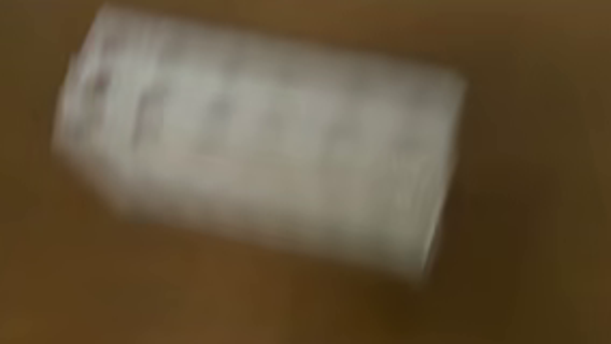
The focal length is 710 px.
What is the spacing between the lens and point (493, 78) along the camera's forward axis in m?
0.42

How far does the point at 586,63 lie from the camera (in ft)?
1.36

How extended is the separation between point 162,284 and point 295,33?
0.18 meters

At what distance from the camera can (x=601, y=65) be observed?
1.356 feet

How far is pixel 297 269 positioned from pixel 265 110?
10.0cm

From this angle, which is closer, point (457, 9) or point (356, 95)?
point (356, 95)

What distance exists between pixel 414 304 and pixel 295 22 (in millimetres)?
197

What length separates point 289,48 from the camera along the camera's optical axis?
446mm

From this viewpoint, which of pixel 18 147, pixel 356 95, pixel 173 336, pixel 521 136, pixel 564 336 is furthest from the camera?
pixel 18 147

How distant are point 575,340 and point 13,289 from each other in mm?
307

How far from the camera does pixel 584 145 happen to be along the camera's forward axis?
393mm

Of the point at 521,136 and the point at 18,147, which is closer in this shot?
the point at 521,136

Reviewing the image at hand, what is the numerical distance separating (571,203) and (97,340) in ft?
0.88

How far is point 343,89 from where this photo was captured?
32.5cm

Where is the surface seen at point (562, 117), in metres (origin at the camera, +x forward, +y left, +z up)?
(0.402, -0.146, 0.031)

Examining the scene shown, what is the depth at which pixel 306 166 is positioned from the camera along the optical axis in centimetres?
32.4

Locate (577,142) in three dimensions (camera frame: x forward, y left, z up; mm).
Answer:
(394, -152, 16)

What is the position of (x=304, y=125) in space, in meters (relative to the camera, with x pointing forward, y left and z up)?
(0.320, 0.001, 0.021)

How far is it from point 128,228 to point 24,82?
0.441 feet

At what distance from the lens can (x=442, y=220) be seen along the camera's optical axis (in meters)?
0.39

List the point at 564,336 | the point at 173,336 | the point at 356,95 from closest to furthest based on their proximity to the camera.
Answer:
the point at 356,95
the point at 564,336
the point at 173,336

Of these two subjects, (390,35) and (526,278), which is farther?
(390,35)

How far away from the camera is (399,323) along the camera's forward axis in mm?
362
